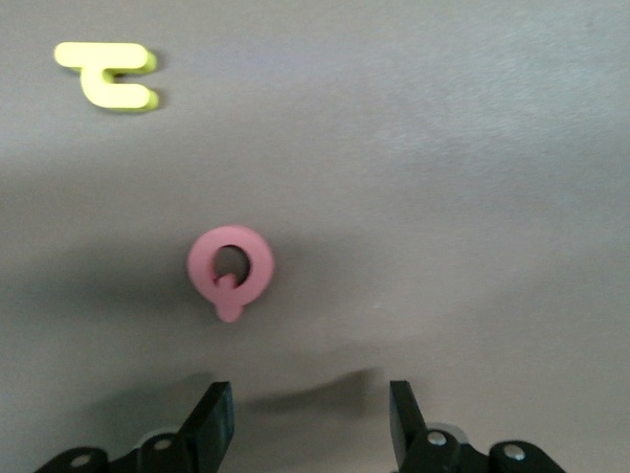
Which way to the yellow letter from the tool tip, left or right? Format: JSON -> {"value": "left"}
